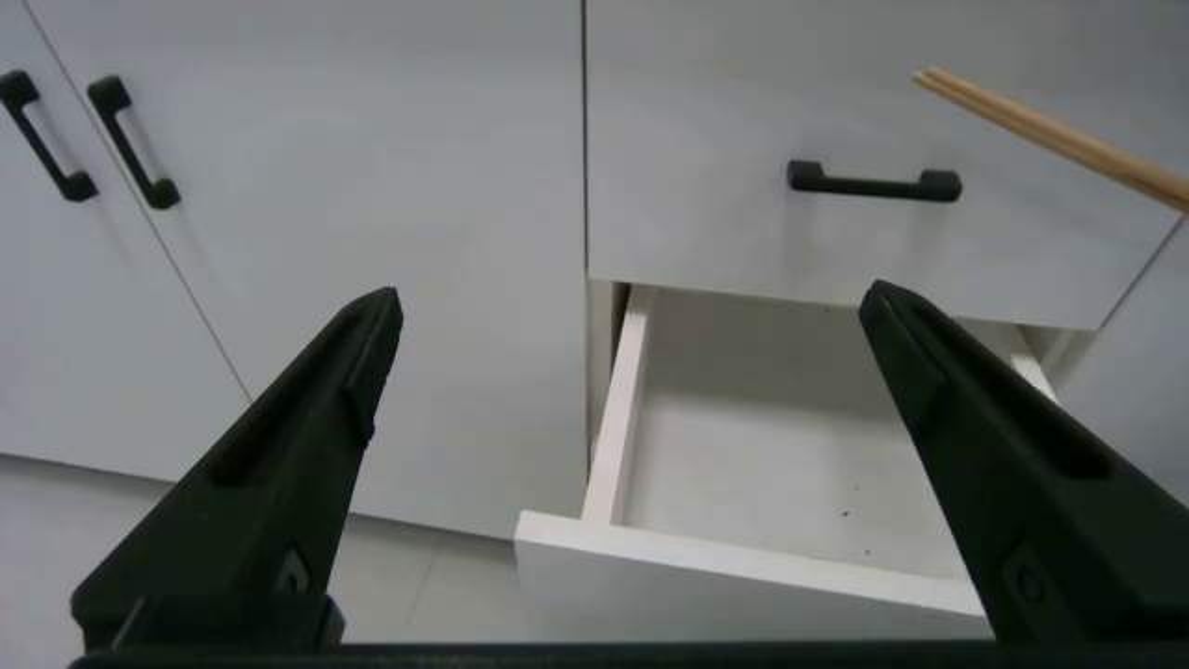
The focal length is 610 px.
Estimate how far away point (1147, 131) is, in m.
0.34
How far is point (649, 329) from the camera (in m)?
0.51
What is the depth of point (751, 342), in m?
0.65
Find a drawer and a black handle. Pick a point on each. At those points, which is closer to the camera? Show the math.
Drawer: at (614, 428), depth ≈ 41.4 cm
Black handle: at (874, 181), depth ≈ 36.6 cm
Comparison: 36.6 < 41.4
Closer: black handle
